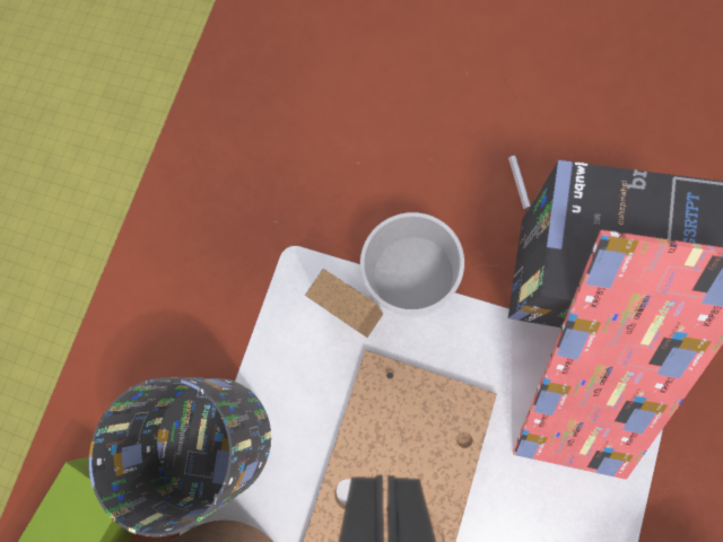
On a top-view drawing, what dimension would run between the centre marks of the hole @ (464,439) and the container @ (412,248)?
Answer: 0.124 m
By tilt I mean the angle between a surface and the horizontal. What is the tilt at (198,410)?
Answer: 0 deg
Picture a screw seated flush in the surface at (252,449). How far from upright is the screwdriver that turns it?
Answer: 90 deg
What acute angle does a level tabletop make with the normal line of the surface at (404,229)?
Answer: 4 deg
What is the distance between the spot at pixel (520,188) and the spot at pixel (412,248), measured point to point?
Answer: 0.096 m
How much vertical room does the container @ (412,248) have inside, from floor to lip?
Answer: 0.044 m
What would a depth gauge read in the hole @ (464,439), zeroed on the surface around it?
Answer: 0.006 m
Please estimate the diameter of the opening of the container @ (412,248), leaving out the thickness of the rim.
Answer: 0.065 m
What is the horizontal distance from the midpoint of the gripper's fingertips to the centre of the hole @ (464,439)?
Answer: 0.040 m
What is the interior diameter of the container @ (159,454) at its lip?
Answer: 0.088 m
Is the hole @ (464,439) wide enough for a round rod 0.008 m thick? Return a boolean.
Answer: true
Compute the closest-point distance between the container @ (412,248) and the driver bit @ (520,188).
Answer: 0.068 m
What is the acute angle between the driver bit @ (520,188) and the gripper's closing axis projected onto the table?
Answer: 77 deg
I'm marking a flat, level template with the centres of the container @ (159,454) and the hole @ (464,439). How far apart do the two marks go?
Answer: 0.188 m
